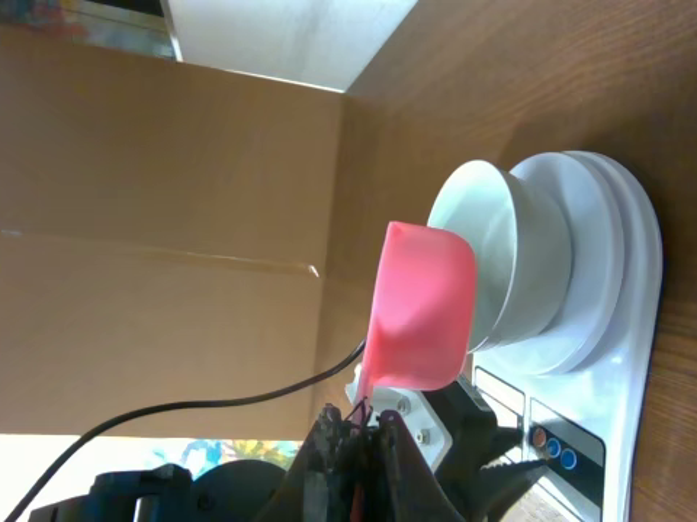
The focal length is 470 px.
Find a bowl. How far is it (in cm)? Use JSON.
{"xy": [529, 237], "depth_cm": 24.3}
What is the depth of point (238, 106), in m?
1.039
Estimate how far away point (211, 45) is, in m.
0.915
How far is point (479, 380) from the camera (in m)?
0.377
